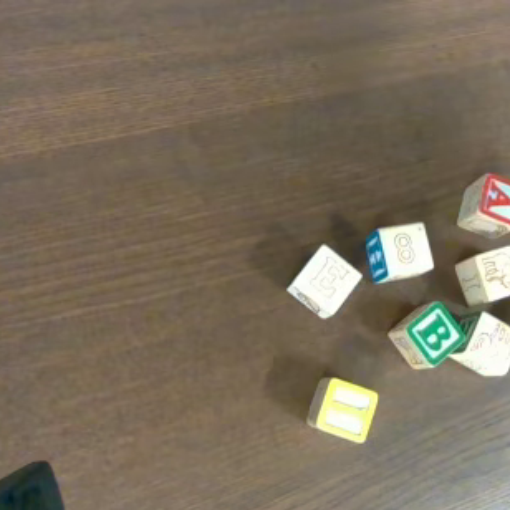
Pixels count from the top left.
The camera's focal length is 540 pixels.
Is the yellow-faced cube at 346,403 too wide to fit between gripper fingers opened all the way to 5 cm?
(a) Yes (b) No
b
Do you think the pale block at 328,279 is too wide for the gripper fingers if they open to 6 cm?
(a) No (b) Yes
a
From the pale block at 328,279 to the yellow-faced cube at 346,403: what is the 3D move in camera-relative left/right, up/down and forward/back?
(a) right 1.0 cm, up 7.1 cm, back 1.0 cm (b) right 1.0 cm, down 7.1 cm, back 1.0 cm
b
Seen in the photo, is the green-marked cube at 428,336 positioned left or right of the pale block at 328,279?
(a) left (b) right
b
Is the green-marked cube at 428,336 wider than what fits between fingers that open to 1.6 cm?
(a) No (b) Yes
b
